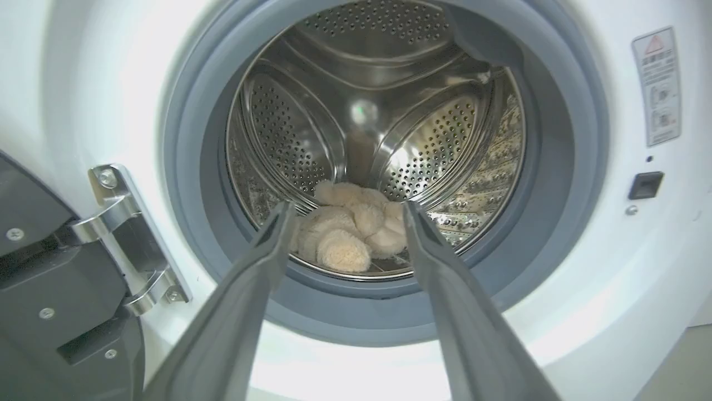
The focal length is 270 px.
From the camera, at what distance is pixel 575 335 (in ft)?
0.855

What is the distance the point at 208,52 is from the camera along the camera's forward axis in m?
0.164

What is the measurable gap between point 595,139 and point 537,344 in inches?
8.78

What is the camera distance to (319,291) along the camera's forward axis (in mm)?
328

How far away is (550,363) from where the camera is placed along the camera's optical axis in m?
0.270

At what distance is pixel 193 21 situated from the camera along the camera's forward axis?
0.158 metres

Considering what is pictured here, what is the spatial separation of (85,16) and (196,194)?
0.128 meters

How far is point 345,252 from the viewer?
1.261ft

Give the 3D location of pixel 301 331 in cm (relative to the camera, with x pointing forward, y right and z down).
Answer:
(28.2, -5.4, 14.3)

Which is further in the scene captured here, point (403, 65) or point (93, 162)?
point (403, 65)

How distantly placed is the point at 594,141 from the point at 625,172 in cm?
4.6

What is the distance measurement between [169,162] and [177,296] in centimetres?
13.9

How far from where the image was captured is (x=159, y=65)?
0.555 ft

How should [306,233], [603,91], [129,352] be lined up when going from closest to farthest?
[603,91], [129,352], [306,233]

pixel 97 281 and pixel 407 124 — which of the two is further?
pixel 407 124

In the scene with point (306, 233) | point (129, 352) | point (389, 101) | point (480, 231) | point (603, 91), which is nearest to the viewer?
point (603, 91)

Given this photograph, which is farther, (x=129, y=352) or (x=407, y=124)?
(x=407, y=124)

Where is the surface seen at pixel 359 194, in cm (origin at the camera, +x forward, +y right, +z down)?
(50.6, 1.2, 0.0)

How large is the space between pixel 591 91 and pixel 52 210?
1.197 ft

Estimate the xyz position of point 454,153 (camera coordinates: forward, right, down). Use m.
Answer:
(0.595, 0.224, -0.090)

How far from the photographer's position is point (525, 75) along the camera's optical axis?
0.202 metres

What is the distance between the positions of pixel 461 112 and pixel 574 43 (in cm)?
41.9

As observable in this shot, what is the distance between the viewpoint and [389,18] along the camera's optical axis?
482mm
